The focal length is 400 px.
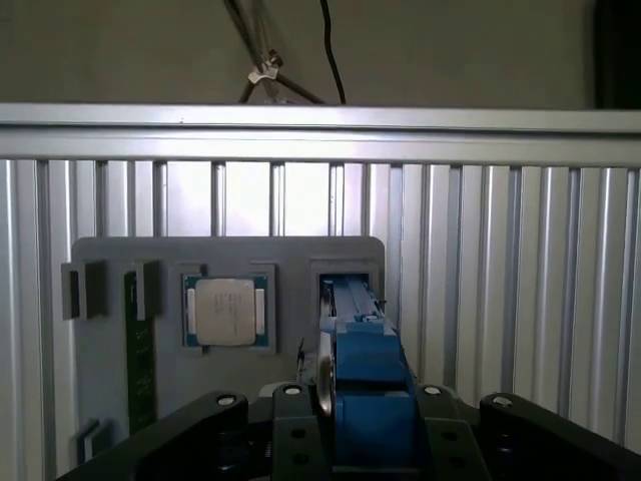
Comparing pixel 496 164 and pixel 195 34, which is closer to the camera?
pixel 496 164

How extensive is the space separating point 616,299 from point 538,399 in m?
0.087

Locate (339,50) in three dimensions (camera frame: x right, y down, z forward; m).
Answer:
(0.051, -0.517, 1.045)

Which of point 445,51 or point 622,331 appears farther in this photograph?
point 445,51

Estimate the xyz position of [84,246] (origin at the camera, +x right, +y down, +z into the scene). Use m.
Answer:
(-0.153, 0.000, 0.256)

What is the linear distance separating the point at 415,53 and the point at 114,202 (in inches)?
39.19

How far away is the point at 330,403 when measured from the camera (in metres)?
0.115

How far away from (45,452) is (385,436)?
0.279 metres

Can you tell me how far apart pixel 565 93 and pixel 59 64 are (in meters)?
1.360

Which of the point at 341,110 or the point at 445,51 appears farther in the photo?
the point at 445,51

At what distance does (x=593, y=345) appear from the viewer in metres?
0.269

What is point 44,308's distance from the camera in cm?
26.7

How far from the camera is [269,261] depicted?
25.8 centimetres

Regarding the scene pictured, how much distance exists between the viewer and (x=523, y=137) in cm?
26.6

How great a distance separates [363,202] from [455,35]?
3.273 ft

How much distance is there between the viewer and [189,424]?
9.3cm

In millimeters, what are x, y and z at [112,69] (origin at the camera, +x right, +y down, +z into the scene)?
(-555, -473, 1052)

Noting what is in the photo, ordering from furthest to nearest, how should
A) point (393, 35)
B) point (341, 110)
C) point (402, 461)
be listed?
1. point (393, 35)
2. point (341, 110)
3. point (402, 461)

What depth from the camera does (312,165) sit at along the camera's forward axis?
0.264 meters

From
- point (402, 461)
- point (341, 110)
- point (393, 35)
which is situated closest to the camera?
point (402, 461)

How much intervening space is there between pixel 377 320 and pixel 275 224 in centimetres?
13.9

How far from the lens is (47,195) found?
0.267 meters

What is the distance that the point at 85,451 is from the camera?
0.243 metres
